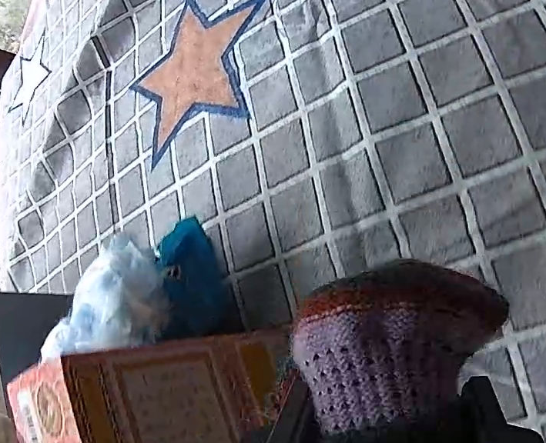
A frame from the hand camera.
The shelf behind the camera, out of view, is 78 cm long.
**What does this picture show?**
A knitted item held near the bottom edge, beside a reddish-orange box and a fluffy pale-blue and teal item, on grey checked fabric with stars.

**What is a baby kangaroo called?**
A baby kangaroo is called a joey.

**How far into the scene is the orange-red printed cardboard box at x=140, y=418, counting from the camera? (Unit: millimeters)**
That's 181 mm.

**In three-dimensional space, how far apart are the orange-red printed cardboard box at x=140, y=418 and the point at x=49, y=147? (Unit: millimeters)**
About 390 mm, straight-line.

**Which object has the greater depth, the point at x=188, y=360 or the point at x=163, y=331?**
The point at x=163, y=331 sits farther back.

**What depth does the camera see the point at x=520, y=411 at? (Unit: millimeters)**
It's roughly 192 mm from the lens.

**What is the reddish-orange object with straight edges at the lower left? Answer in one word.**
Box

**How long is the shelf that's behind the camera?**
The shelf is 78 cm long.

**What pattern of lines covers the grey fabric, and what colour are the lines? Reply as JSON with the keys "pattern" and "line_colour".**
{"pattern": "grid", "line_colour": "white"}

